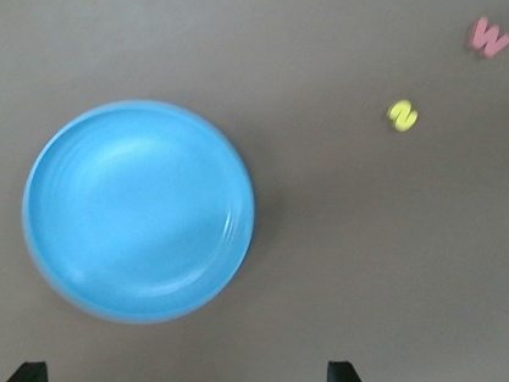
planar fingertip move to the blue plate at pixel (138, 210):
left: 6.3 cm; up: 2.4 cm
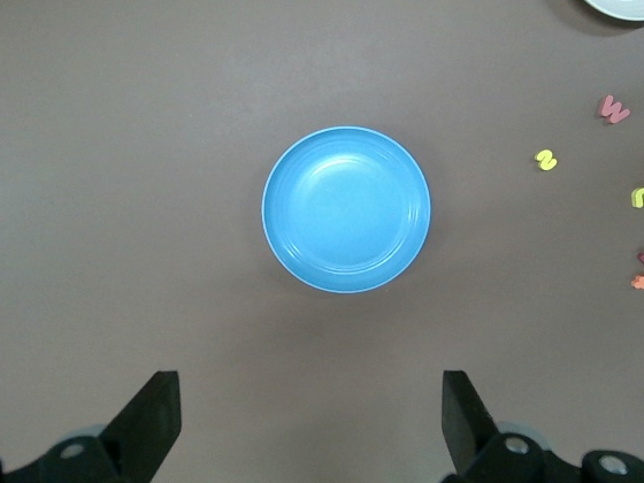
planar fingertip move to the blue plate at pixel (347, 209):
right: 1.8 cm; up: 3.2 cm
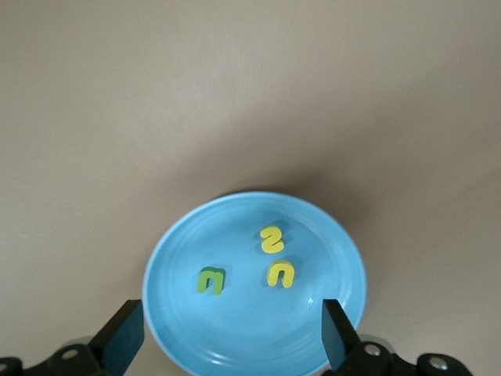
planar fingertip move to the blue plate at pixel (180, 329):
left: 5.9 cm; down: 7.9 cm
